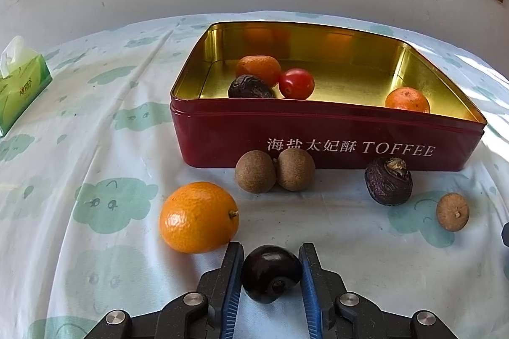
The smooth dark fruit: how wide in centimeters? 2.7 centimetres
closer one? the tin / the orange the orange
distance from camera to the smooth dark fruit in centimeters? 10.5 centimetres
